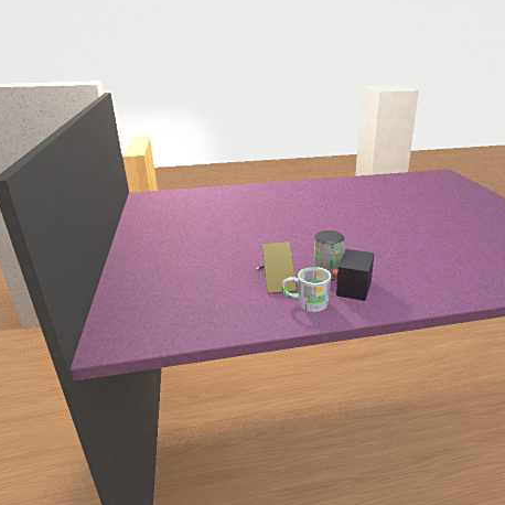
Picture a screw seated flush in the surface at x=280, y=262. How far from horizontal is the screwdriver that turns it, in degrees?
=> 50
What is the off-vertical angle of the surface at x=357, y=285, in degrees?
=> 0
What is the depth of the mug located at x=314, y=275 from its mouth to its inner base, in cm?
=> 7.4
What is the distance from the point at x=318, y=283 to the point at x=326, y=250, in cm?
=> 13.9
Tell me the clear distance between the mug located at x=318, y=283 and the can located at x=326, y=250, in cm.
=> 6.9
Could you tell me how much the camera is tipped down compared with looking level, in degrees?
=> 28
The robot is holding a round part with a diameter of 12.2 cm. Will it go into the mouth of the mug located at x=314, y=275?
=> no
